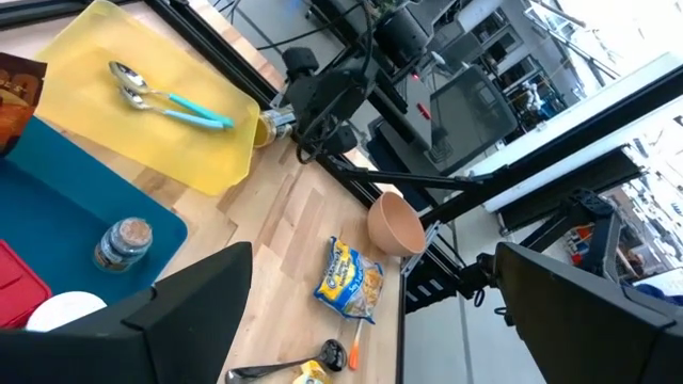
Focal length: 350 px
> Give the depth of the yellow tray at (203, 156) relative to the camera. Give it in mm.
About 527 mm
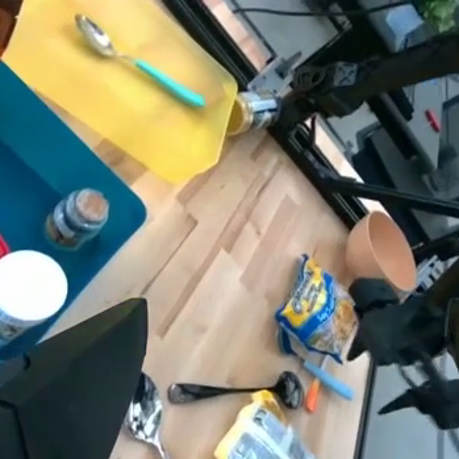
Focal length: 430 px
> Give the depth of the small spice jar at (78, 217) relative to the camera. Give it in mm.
About 358 mm
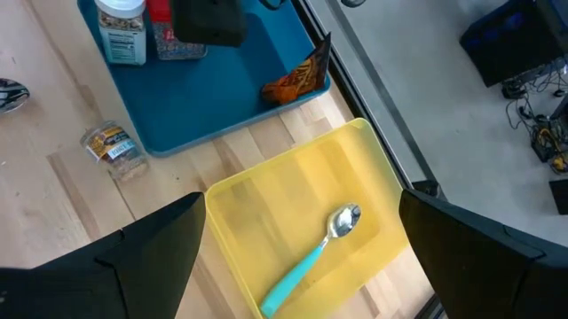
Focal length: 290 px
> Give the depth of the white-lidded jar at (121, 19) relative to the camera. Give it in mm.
About 277 mm
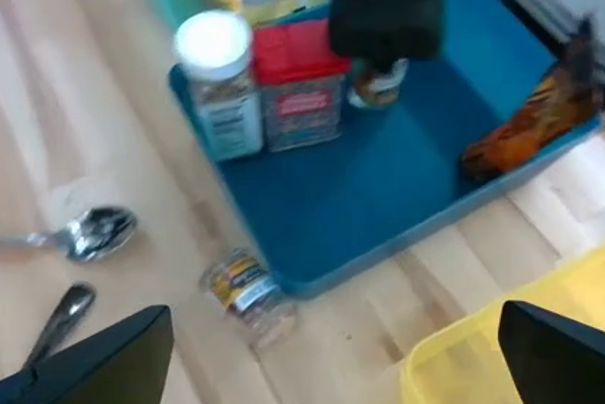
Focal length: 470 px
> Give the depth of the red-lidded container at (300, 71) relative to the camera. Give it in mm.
About 308 mm
